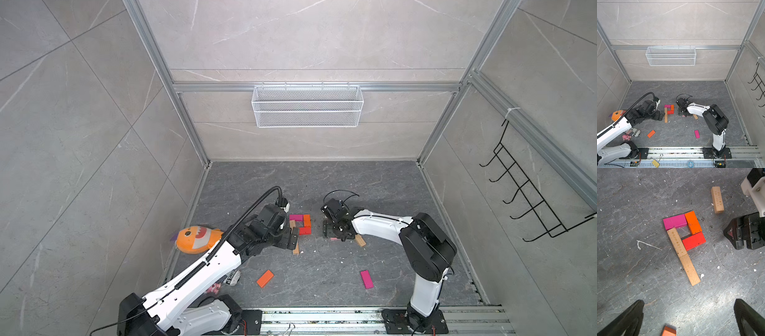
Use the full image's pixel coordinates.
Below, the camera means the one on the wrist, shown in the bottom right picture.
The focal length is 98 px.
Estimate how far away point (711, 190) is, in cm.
30.1
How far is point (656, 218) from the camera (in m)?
0.275
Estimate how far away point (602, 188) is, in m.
0.269
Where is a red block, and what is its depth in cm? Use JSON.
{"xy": [694, 240], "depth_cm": 26.3}
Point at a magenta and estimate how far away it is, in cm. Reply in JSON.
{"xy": [674, 221], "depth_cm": 26.4}
